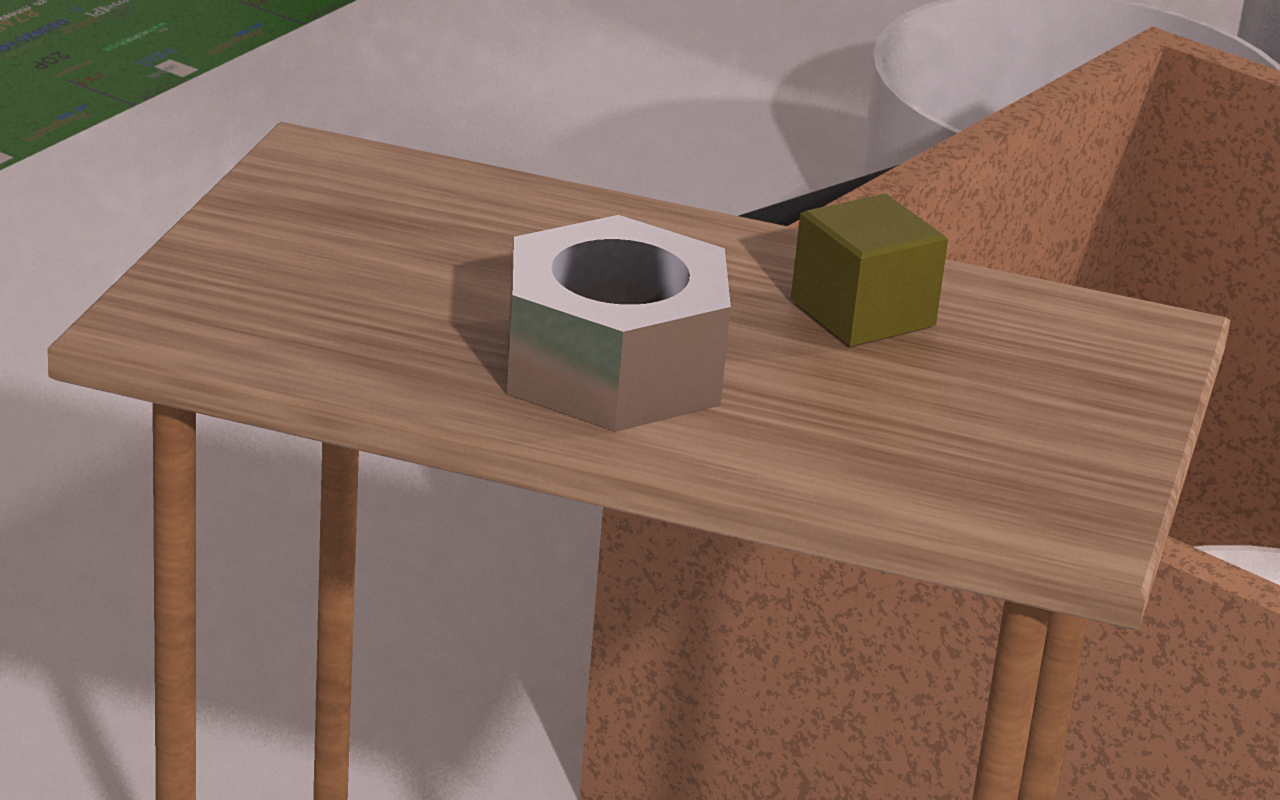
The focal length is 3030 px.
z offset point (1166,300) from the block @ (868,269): 20 inches
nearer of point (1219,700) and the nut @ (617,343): the nut @ (617,343)
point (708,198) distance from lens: 51 inches
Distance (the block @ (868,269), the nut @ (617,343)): 2 inches
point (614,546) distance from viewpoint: 35 inches
